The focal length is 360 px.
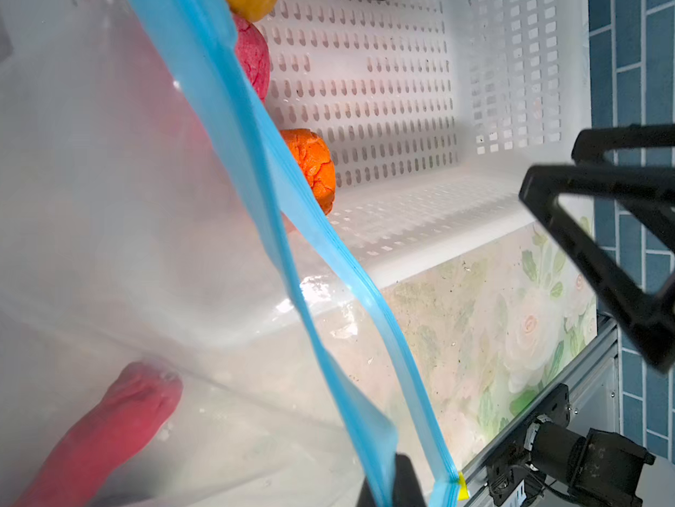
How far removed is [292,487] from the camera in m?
0.293

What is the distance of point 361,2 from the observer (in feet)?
0.968

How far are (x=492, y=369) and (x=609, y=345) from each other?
0.370 metres

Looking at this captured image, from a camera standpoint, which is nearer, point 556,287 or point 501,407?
point 501,407

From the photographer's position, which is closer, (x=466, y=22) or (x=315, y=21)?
(x=315, y=21)

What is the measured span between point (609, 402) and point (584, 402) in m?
0.123

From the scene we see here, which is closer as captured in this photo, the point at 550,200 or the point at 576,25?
the point at 550,200

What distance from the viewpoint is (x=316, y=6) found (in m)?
0.278

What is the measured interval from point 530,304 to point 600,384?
307 mm

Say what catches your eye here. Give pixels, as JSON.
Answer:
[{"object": "zipper", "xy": [241, 131]}, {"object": "yellow slider", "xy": [463, 489]}]

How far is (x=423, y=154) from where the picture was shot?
0.344 meters

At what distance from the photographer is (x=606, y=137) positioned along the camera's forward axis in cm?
14.6

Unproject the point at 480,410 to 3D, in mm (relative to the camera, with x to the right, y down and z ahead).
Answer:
(180, 183, 426)

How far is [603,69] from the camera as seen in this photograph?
0.549 metres

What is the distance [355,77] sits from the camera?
299 mm

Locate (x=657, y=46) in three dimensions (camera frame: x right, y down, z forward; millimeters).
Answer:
(477, -287, 482)

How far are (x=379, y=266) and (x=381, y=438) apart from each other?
11.1cm

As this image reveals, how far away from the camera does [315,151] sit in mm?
208
